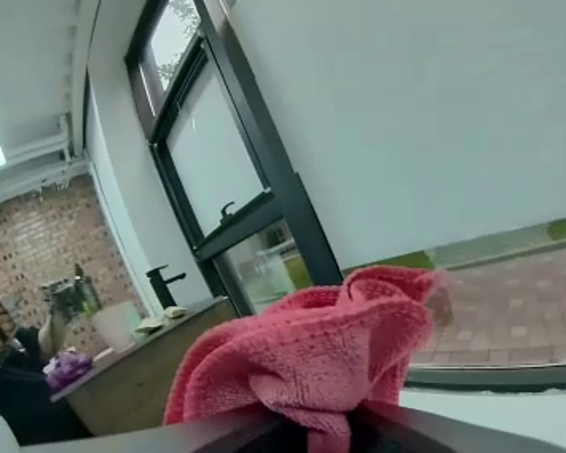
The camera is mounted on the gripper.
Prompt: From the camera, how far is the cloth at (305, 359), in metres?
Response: About 0.069 m

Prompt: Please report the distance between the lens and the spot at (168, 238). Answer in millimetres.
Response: About 1504 mm

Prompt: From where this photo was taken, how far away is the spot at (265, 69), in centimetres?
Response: About 86.5 cm

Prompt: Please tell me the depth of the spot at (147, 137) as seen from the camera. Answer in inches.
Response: About 61.8 in

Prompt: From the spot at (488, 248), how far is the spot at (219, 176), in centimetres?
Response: About 114.0 cm

